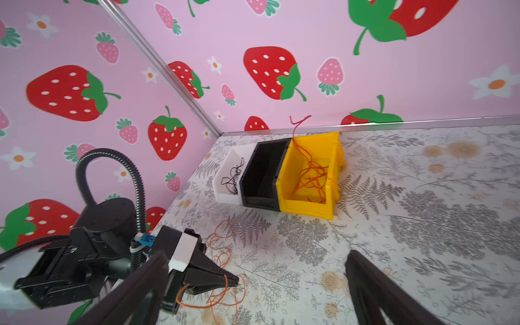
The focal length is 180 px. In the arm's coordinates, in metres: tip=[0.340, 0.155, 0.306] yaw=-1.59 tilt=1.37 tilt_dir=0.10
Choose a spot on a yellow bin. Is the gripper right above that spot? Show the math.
Yellow bin: at (306, 208)
Where the gripper would land: below the image
Offset right in the image ≈ -0.018 m
Offset up in the image ≈ 0.193 m
Image right, in the arm's axes = (cos(yaw), sin(yaw)) = (cos(-1.59), sin(-1.59)) = (-0.019, -1.000)
Image up, in the arm's axes = (-sin(yaw), cos(yaw)) = (1.000, -0.019)
Move = offset right × image right + offset up × image up = -0.018 × (-0.019, -1.000) + 0.193 × (1.000, -0.019) = (0.193, 0.014) m
New position = tip + move = (0.340, 0.155) + (0.193, 0.014) = (0.533, 0.169) m
Distance to move = √(0.193² + 0.014²) = 0.194 m
Lined up (within 0.02 m)? 0.194 ≥ 0.02, so no
